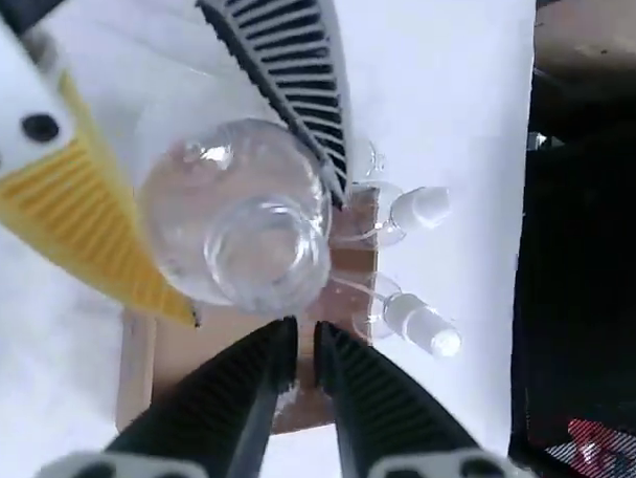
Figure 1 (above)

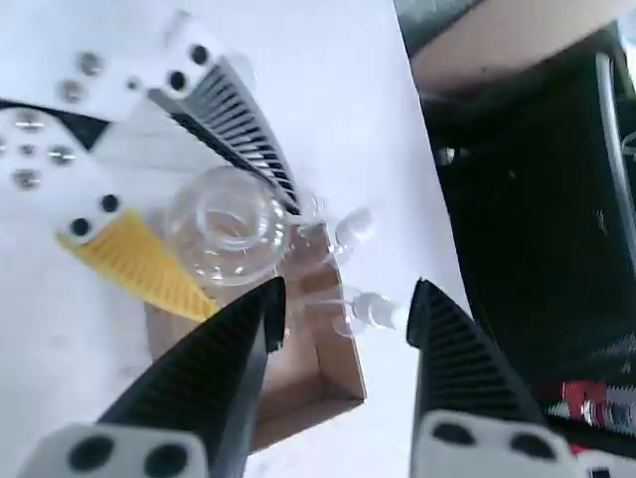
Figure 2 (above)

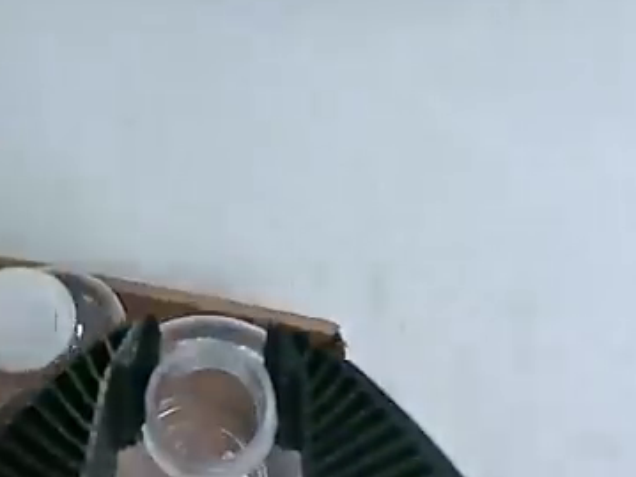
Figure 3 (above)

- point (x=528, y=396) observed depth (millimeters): 295
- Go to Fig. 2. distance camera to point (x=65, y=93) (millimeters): 118
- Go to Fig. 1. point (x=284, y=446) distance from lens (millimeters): 360
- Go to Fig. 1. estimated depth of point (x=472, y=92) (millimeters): 450
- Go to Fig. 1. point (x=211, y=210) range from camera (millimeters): 100
